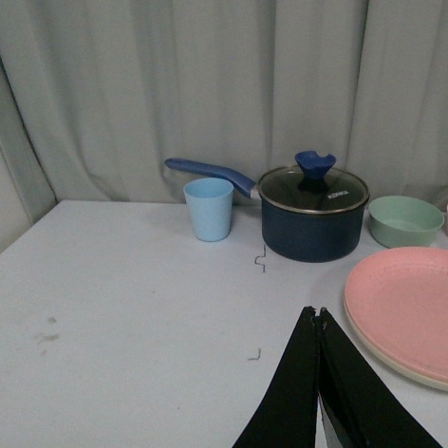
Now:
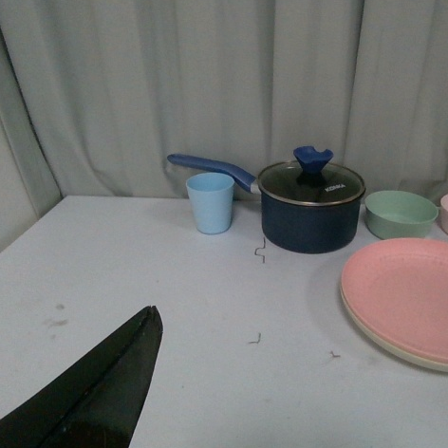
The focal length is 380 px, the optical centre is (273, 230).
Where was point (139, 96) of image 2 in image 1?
[135, 99]
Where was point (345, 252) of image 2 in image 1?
[348, 261]
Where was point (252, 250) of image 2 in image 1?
[252, 258]
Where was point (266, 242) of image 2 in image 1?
[266, 250]
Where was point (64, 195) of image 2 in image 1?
[58, 199]
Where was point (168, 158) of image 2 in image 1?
[165, 163]
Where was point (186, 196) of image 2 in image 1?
[184, 202]
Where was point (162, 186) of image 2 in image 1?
[160, 191]
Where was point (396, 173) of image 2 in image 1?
[400, 178]
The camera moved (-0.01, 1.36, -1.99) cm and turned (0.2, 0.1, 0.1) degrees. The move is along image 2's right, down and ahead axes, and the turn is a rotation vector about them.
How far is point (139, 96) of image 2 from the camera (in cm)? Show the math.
In image 1: (135, 99)
Lens distortion: small
With the camera's turn undone = (135, 99) rotated by (-0.2, -0.1, -0.1) degrees = (134, 101)
Parallax in x = 134 - 139 = -5 px, too small to triangulate
Depth ≈ 59.6 cm
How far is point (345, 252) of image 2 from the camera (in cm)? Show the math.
In image 1: (348, 261)
Lens distortion: small
With the camera's turn undone = (348, 261) rotated by (-0.2, -0.1, -0.1) degrees = (347, 262)
Parallax in y = 262 - 252 = 10 px
Pixels from centre = 262 - 230 = 32 px
Depth = (focal length · move down - pixels from centre · move ahead) / parallax = (380 · 1.36 - 32 · (-1.99)) / 10 = (516.8 - (-63.68)) / 10 = 580.48 / 10 = 58.0 cm
